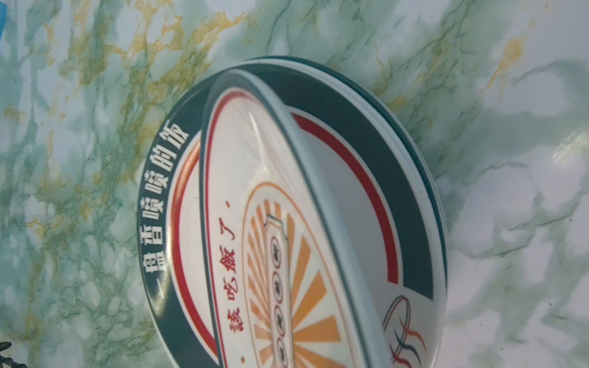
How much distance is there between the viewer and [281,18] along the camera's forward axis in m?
0.193

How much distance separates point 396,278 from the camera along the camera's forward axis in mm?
129

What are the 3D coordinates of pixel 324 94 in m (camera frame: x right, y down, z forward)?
(0.014, -0.034, 0.140)

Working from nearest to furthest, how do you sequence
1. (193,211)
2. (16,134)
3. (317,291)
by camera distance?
(317,291), (193,211), (16,134)

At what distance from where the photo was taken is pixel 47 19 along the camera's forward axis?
32.8 cm

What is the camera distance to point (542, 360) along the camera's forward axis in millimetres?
124

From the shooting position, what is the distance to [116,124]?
289mm

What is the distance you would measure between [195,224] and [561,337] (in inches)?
7.44

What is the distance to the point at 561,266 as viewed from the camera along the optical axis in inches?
4.67

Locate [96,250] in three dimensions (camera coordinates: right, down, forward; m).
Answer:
(-0.164, 0.056, 0.323)

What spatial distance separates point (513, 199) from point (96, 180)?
1.012ft

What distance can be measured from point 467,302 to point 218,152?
12.9 cm

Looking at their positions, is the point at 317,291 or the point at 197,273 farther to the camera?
the point at 197,273

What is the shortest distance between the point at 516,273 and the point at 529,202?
3.0 centimetres

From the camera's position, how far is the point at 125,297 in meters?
0.305

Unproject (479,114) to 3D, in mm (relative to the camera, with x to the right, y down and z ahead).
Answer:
(80, -29, 135)

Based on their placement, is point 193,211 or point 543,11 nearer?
point 543,11

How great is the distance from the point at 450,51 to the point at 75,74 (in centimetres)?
29.3

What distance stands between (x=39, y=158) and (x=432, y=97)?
35.8 centimetres

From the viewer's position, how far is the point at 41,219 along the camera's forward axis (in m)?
0.371

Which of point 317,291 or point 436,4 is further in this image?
point 436,4

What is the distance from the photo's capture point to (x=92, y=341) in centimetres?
34.2

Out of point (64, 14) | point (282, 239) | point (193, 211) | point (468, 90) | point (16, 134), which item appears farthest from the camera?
point (16, 134)
